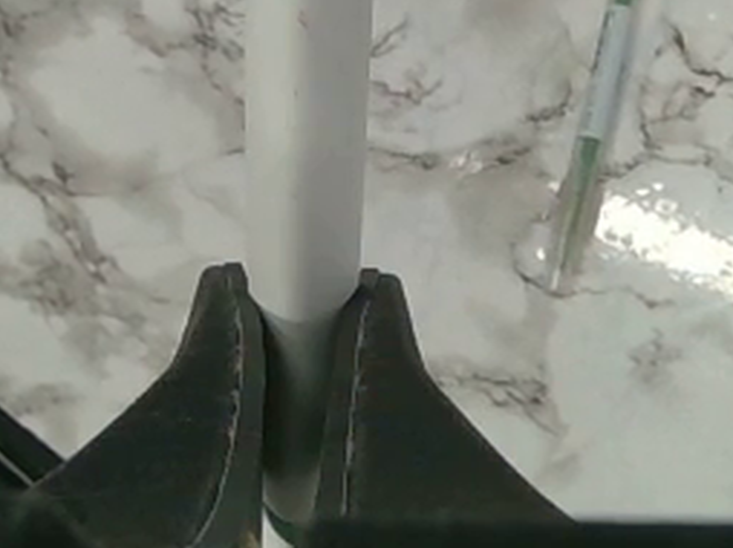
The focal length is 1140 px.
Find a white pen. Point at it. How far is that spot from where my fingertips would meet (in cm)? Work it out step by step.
Where the fingertips would meet: pixel (316, 306), depth ≈ 14.9 cm
White pen: pixel (307, 36), depth ≈ 10.6 cm
Forward = object depth - fingertip depth = 10.6 - 14.9 = -4.3 cm
Right of the fingertips ≈ 0.1 cm
Down from the fingertips ≈ -3.1 cm
Total distance = sqrt(forward^2 + right^2 + down^2) = sqrt((-4.3)^2 + 0.1^2 + (-3.1)^2) = 5.3 cm
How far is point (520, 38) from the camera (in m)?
0.42
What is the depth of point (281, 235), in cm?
12.0
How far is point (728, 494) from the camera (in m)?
0.33
